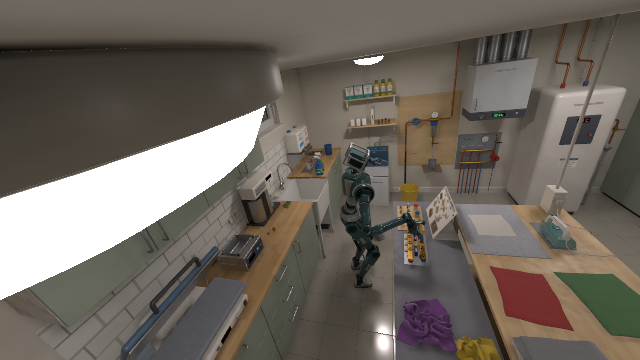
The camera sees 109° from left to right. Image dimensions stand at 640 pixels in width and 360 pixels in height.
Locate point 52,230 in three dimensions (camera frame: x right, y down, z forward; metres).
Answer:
(-0.060, 0.011, 0.052)

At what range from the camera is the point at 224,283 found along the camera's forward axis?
5.146 ft

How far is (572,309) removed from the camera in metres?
1.20

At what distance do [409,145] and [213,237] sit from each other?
3061mm

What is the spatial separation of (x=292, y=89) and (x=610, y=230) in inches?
168.98

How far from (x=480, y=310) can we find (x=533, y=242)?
690 mm

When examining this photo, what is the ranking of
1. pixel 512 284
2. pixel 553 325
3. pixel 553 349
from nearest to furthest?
pixel 553 349 < pixel 553 325 < pixel 512 284

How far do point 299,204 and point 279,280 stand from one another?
91.6cm

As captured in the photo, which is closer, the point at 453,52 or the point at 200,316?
the point at 200,316

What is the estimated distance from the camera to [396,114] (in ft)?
11.52

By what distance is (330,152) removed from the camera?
3700mm

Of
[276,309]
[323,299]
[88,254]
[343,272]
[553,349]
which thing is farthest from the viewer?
[343,272]

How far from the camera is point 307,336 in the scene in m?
2.13

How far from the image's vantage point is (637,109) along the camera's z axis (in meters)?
2.74

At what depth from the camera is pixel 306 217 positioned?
2.40 metres

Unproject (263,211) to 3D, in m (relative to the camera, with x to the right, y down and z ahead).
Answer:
(-0.550, 0.307, 2.261)

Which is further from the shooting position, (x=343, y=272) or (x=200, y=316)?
(x=343, y=272)

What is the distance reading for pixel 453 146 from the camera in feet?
11.49

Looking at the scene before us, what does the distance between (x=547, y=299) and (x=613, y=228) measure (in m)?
2.62

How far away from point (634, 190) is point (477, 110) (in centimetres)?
207.1

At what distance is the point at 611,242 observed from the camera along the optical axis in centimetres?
254.2

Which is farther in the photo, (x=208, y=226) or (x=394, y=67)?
(x=394, y=67)

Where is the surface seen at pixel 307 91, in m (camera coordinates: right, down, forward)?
(-0.199, -1.407, 3.693)
